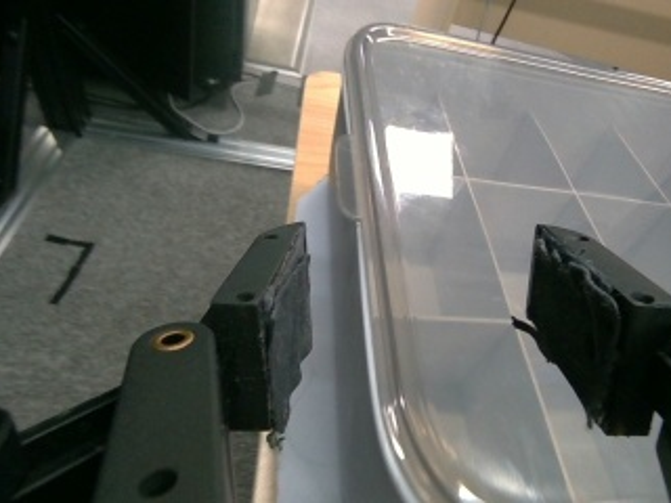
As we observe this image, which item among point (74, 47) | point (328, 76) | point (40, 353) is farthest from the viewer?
point (74, 47)

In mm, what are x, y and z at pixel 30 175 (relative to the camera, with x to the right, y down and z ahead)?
(-721, -182, 1143)

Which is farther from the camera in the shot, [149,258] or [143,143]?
[143,143]

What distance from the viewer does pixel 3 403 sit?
0.812 metres

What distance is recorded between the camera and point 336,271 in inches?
8.78

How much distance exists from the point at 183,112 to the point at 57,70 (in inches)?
12.82

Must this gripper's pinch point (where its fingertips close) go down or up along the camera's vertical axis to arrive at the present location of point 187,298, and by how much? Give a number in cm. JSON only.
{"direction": "down", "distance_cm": 9.3}

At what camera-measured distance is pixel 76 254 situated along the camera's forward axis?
1.026 meters

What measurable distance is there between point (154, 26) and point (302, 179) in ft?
3.419

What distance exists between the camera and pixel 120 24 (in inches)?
44.25

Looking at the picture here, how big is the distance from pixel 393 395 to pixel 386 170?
8.4 cm

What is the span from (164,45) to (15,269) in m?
0.626

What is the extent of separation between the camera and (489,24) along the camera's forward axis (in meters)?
1.347

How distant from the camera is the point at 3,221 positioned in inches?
41.24

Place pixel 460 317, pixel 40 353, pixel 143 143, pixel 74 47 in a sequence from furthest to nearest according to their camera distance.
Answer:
pixel 143 143, pixel 74 47, pixel 40 353, pixel 460 317

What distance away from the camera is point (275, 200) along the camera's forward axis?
1.236 m

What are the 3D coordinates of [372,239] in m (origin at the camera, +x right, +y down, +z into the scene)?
(0.012, -0.004, 0.142)

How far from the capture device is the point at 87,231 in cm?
106.8

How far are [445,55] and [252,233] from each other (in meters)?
0.936

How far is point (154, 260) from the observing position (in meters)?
1.048

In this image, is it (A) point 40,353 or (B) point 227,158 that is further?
(B) point 227,158

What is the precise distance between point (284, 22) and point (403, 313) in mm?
2016

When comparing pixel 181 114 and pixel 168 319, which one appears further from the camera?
pixel 181 114

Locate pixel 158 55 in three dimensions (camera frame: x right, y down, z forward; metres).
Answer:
(-0.447, -0.499, 1.195)

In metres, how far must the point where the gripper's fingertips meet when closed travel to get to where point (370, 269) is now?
0.024

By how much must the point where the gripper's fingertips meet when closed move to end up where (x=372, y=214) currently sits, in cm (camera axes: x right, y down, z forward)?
(-0.7, -1.9, 3.6)

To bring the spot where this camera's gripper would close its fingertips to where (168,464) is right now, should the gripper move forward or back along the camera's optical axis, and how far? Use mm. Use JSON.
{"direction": "back", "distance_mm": 62}
